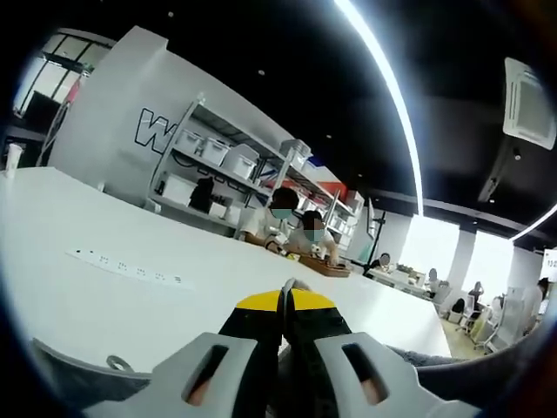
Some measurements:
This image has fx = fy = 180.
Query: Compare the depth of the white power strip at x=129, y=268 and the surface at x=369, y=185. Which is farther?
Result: The surface at x=369, y=185.
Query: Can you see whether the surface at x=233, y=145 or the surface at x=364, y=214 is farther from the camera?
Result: The surface at x=364, y=214.
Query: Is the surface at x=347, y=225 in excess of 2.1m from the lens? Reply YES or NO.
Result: YES.
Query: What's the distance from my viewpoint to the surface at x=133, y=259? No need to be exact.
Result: 0.3m.
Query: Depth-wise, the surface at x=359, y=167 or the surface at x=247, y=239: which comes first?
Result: The surface at x=247, y=239.
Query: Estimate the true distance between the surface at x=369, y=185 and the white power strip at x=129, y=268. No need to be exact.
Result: 5.0m.
